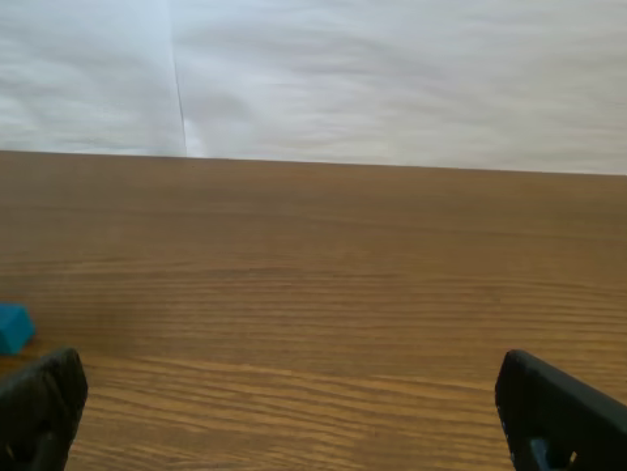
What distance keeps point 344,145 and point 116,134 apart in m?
0.346

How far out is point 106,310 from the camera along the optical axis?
0.359 metres

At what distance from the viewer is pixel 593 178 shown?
615mm

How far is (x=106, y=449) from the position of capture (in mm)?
251

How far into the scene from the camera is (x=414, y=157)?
24.83 inches

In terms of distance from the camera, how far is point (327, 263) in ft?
1.401

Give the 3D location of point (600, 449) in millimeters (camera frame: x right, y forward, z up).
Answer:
(44, 68, -33)

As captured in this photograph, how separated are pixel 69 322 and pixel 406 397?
275 millimetres

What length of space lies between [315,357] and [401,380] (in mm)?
64

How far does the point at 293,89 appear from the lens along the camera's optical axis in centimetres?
58.7

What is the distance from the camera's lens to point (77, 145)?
653mm

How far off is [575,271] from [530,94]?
0.262 m

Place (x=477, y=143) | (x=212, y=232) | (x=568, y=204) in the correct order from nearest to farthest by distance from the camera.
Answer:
(x=212, y=232) → (x=568, y=204) → (x=477, y=143)

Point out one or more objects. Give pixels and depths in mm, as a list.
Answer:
- white wall [396,79]: 572 mm
- blue cube [5,329]: 304 mm

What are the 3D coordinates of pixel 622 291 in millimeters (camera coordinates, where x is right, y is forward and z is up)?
(281, 403, -51)

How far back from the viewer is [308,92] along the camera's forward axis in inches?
23.10

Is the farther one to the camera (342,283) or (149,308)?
(342,283)

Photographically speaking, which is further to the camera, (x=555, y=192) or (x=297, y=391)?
(x=555, y=192)
